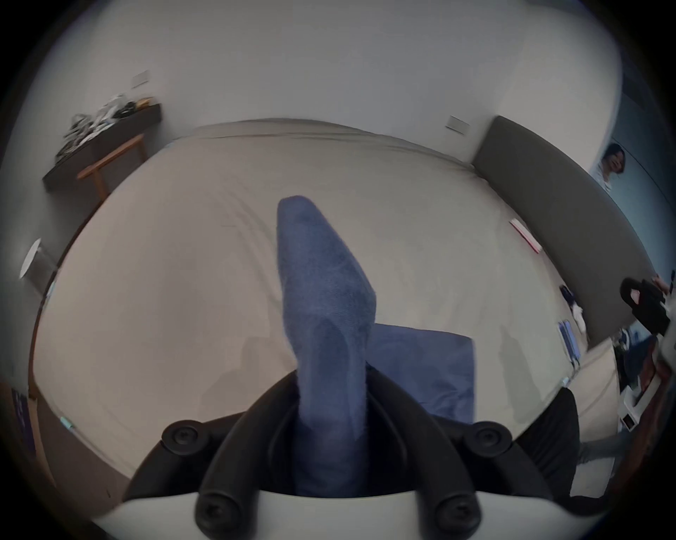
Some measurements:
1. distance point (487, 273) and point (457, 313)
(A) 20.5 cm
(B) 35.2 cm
A
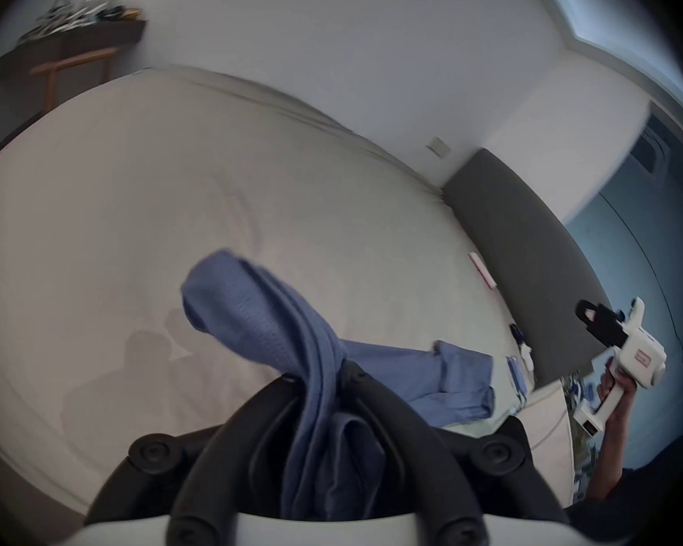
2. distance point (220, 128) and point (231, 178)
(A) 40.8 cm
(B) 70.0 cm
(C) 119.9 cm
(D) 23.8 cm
D
